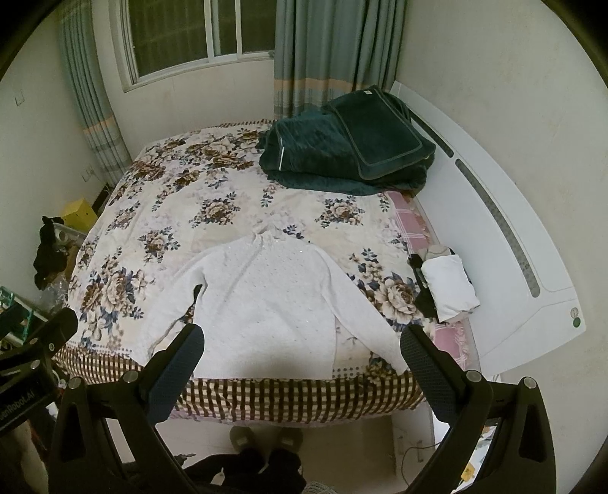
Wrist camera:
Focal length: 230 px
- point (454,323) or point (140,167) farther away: point (140,167)
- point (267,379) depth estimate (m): 0.582
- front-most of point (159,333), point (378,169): point (159,333)
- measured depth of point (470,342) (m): 0.625
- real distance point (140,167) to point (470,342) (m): 1.919
